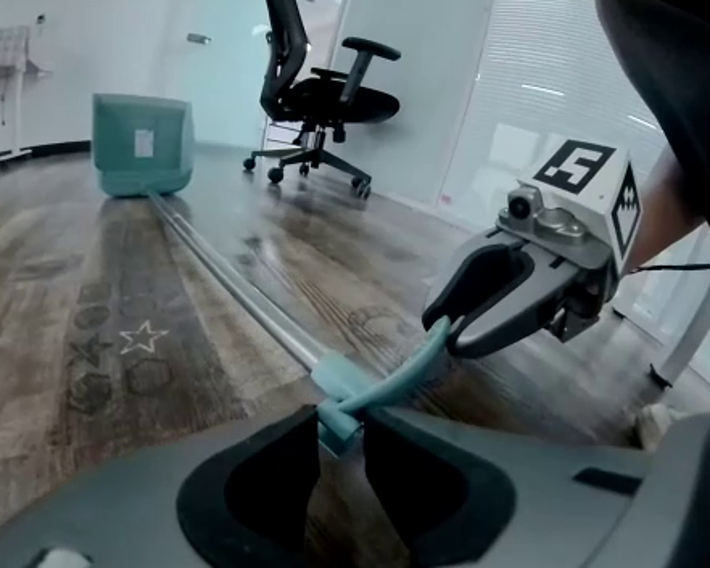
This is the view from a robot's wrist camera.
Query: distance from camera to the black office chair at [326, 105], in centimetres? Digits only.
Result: 90.3
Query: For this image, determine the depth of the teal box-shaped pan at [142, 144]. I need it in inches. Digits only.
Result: 16.2
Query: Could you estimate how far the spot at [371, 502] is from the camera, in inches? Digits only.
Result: 3.8
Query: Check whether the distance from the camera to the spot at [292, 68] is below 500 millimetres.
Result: no
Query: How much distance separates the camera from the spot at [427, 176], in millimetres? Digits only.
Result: 1201
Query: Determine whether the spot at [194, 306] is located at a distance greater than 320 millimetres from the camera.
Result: no
